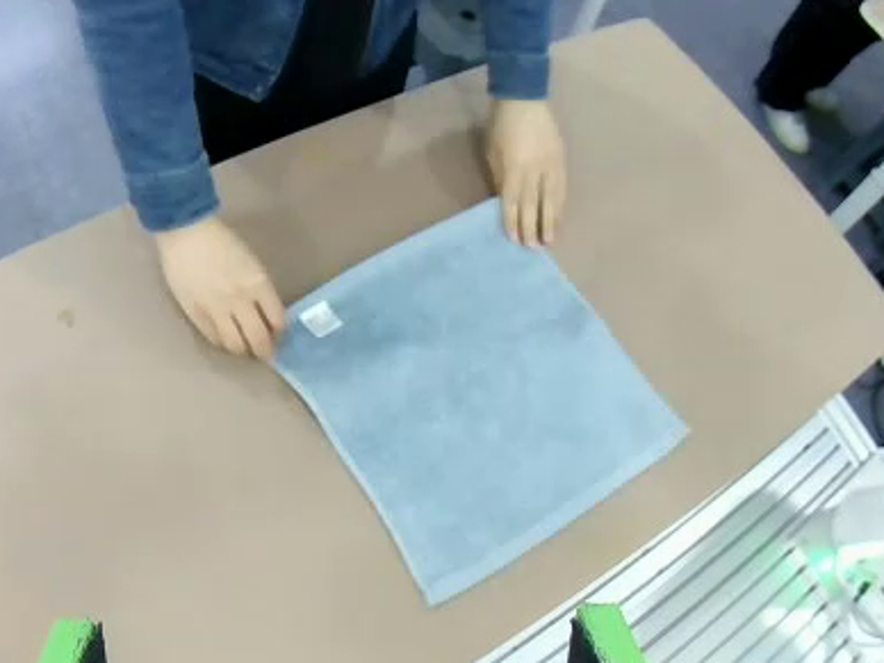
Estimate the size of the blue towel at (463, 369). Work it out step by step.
Real span ≈ 34.3 cm
Opposite edges: (387, 250), (562, 525)
Span in pixels = √((562 - 387)² + (525 - 250)²) = 326 px
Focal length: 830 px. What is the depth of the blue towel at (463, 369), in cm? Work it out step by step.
Distance from the camera = focal length × real span / span in pixels = 830 × 34.3 / 326 = 87.3 cm
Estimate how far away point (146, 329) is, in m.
0.823
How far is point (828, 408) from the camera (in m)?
1.035
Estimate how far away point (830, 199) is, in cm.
220.5
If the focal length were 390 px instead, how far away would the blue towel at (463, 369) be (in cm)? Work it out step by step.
Distance from the camera = focal length × real span / span in pixels = 390 × 34.3 / 326 = 41.0 cm
